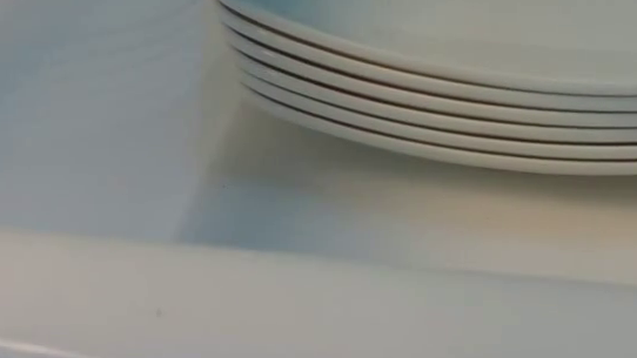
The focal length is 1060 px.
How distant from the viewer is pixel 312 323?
150 mm

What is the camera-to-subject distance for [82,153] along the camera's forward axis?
32.6cm

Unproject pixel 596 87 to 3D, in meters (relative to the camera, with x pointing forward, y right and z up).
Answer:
(0.359, 0.096, 0.032)

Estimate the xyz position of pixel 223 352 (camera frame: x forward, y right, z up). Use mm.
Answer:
(147, -13, -24)

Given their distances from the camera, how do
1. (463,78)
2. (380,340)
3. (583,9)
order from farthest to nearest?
1. (583,9)
2. (463,78)
3. (380,340)

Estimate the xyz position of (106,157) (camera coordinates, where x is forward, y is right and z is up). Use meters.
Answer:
(0.341, -0.066, 0.007)

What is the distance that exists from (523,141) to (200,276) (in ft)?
0.79

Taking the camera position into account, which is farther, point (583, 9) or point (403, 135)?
point (583, 9)

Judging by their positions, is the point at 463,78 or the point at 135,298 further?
the point at 463,78

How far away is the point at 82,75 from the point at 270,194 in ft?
0.35

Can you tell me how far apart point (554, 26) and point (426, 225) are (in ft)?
0.37

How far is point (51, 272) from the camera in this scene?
16.2 cm

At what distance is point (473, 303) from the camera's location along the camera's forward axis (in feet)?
0.49

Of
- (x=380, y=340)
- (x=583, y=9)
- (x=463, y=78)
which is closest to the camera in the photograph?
(x=380, y=340)

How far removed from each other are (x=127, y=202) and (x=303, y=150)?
0.10 m

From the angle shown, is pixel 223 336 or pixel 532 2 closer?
pixel 223 336

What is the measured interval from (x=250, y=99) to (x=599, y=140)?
13.2 centimetres

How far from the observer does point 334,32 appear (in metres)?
0.42

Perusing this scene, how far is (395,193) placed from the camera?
16.18 inches

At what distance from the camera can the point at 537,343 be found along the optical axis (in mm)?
144

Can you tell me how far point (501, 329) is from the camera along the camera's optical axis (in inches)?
5.75

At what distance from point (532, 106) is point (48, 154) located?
166 mm

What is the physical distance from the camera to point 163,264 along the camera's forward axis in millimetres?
162
